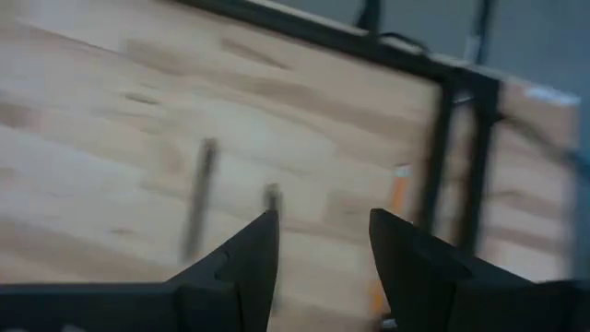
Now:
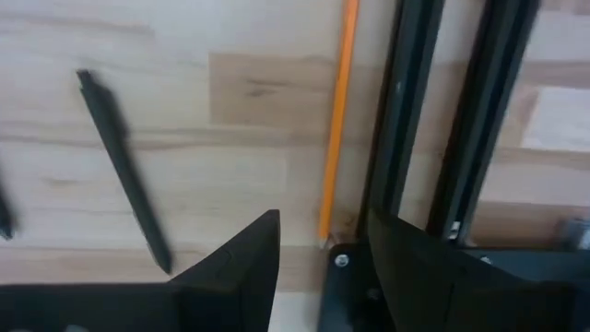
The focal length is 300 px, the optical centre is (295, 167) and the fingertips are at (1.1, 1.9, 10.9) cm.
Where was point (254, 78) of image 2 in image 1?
[348, 205]
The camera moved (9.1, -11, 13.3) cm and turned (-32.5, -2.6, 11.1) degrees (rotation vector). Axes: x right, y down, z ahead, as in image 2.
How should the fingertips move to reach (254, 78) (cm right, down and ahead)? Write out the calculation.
In image 1: (348, 205)
Lens distortion: small
Without the rotation = (348, 205) rotated by (32.5, 2.6, -11.1) degrees = (358, 11)
Parallax in x = 358 - 254 = 104 px
Pixels from centre = 358 - 295 = 63 px
Depth = (focal length * move right - pixels from centre * move ahead) / parallax = (300 * 9.1 - 63 * 13.3) / 104 = (2730 - 837.9) / 104 = 1892.1 / 104 = 18.2 cm
Right of the camera = (x - centre x) * depth / focal length = (254 - 295) * 18.2 / 300 = -2.5 cm
Down from the camera = (y - centre y) * depth / focal length = (78 - 167) * 18.2 / 300 = -5.4 cm
From the fingertips = (right, down, depth) - fingertips = (-2.5, -5.4, 18.2) - (1.1, 1.9, 10.9) = (-3.6, -7.3, 7.3) cm
If I closed now, would that point be between the fingertips? no
